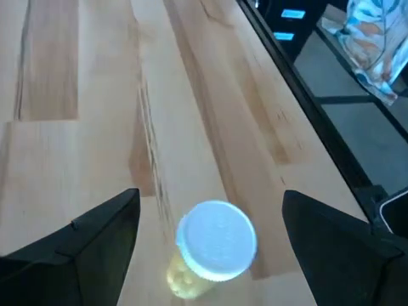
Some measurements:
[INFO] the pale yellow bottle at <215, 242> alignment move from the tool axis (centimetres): 0.2 to the left; 0.5 down
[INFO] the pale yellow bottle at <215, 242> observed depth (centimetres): 9.4
